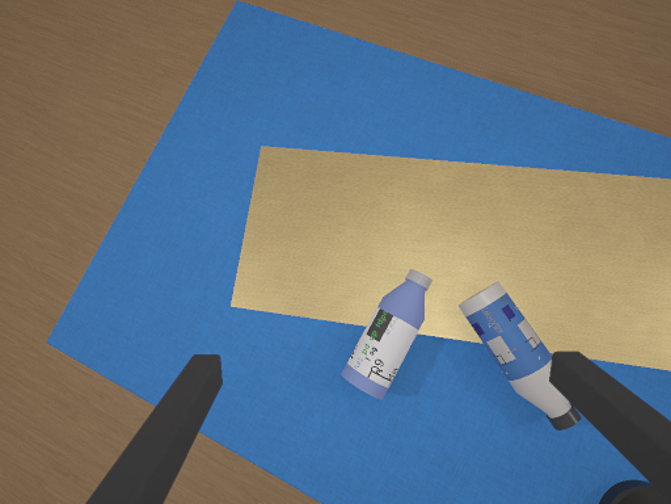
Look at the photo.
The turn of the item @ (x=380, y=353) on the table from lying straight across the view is 60 deg.
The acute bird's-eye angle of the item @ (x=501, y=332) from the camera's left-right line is 59 deg.
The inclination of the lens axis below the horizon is 77 deg.
